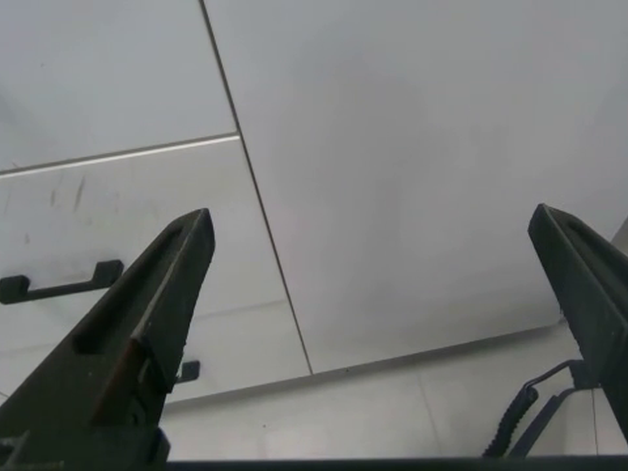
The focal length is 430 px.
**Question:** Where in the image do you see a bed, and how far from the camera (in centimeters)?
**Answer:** I don't see the bed anywhere in the frame.

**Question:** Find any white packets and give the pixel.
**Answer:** This photo doesn't show any white packets.

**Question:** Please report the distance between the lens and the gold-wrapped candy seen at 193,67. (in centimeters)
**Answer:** I can't find the gold-wrapped candy in this picture.

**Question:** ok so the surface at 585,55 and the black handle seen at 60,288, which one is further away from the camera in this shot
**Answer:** Farther: the black handle seen at 60,288

